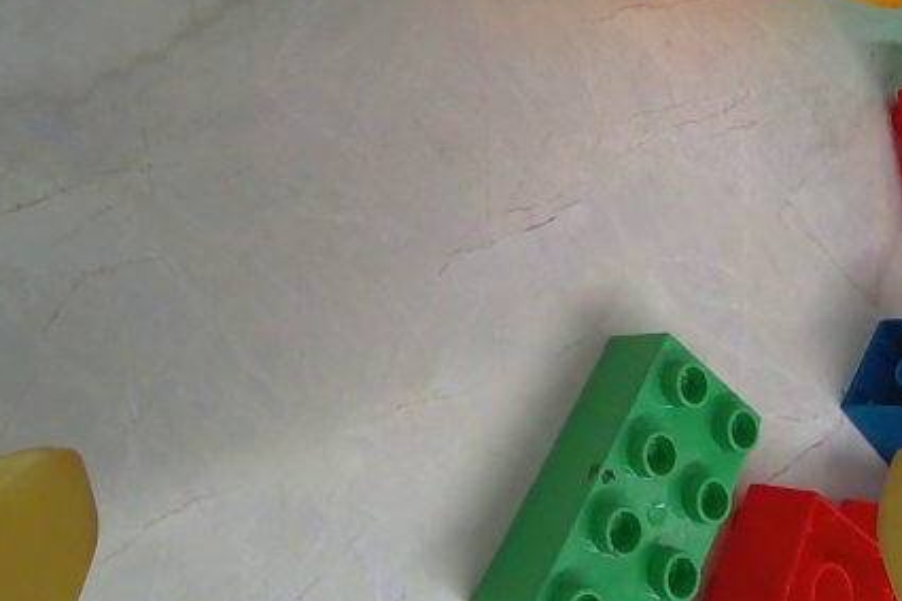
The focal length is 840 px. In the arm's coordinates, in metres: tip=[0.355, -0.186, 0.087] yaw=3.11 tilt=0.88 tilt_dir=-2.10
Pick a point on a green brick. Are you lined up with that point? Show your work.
Green brick: pixel (599, 565)
Spot straight below the gripper: (296, 471)
Offset right in the image ≈ 0.052 m
Offset up in the image ≈ -0.017 m
Image right, in the arm's axes = (cos(yaw), sin(yaw)) = (cos(3.11), sin(3.11)) = (-1.000, 0.032)
Image up, in the arm's axes = (-sin(yaw), cos(yaw)) = (-0.032, -1.000)
Move = offset right * image right + offset up * image up = 0.052 * (-1.000, 0.032) + (-0.017) * (-0.032, -1.000) = (-0.051, 0.019) m
Target = tip + move = (0.355, -0.186) + (-0.051, 0.019) = (0.304, -0.167) m
Distance to move = sqrt((-0.051)^2 + 0.019^2) = 0.054 m
Lined up (within 0.02 m)? 0.054 >= 0.02, so no
